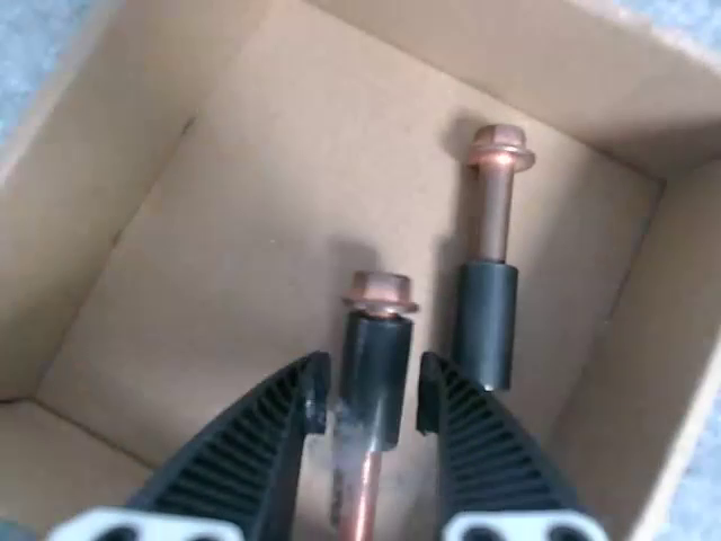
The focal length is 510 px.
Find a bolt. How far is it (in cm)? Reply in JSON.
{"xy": [499, 157], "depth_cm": 14.4}
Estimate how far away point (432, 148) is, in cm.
15.9
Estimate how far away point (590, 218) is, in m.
0.157
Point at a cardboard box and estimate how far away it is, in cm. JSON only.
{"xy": [221, 157], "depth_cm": 15.7}
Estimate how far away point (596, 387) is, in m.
0.141
